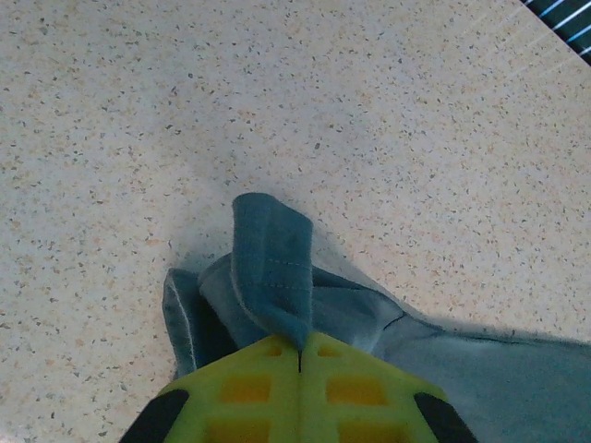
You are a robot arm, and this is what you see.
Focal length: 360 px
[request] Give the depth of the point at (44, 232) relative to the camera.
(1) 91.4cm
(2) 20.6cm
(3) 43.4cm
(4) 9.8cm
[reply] (2) 20.6cm
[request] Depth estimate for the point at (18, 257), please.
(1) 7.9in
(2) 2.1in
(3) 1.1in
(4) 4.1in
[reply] (1) 7.9in
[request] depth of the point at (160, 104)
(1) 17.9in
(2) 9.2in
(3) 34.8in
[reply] (2) 9.2in
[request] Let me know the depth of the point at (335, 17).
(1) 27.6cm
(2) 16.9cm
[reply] (1) 27.6cm
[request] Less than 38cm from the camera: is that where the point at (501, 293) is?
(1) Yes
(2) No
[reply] (1) Yes
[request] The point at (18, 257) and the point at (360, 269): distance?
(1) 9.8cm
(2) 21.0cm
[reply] (2) 21.0cm
